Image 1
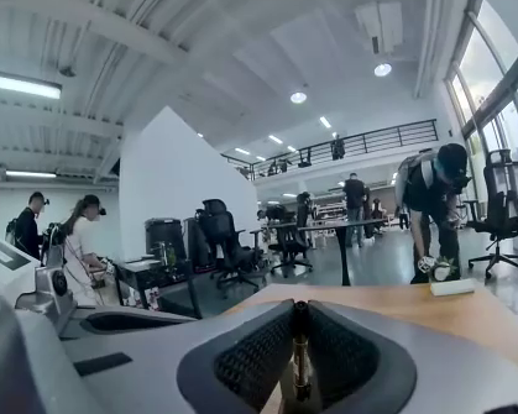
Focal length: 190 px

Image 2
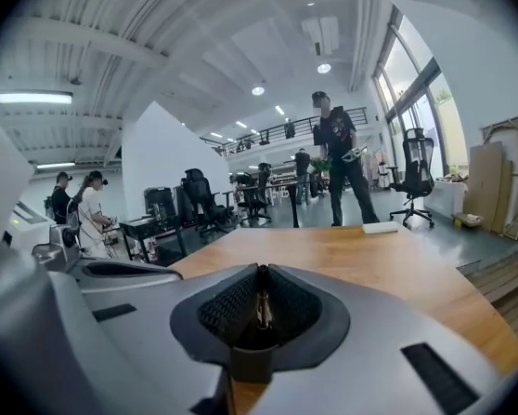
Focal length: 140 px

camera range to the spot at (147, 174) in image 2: 2.6 m
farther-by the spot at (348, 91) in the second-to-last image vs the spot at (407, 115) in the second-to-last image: 0.9 m
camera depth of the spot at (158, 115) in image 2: 2.9 m
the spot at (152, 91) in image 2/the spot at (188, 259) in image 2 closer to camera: The spot at (188, 259) in image 2
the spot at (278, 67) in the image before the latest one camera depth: 5.1 m
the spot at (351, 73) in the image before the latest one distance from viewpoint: 4.8 m
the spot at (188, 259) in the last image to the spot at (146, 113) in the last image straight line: 3.9 m
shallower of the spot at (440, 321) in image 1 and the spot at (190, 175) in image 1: The spot at (440, 321) in image 1
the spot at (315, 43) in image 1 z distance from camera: 4.0 m
